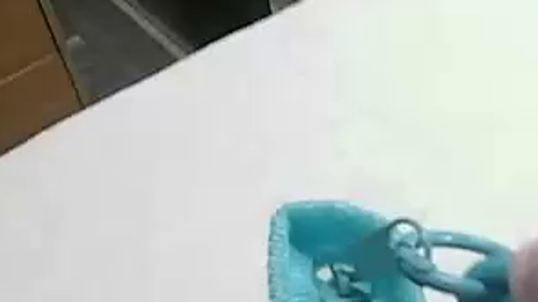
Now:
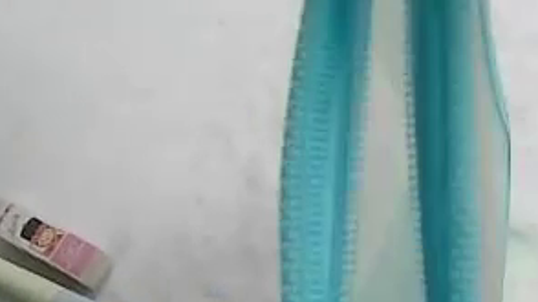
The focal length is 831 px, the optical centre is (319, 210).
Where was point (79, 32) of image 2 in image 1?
out of view
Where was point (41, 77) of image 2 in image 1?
out of view
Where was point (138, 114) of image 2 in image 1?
out of view
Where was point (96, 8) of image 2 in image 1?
out of view
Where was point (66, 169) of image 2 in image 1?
out of view
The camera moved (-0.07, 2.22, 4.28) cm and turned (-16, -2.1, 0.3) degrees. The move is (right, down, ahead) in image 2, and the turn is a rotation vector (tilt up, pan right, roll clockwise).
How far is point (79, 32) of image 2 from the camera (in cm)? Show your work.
Match in image 1: out of view, so can't triangulate
Depth ≈ 35.8 cm
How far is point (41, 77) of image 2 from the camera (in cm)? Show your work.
Match in image 1: out of view, so can't triangulate
Depth ≈ 35.4 cm
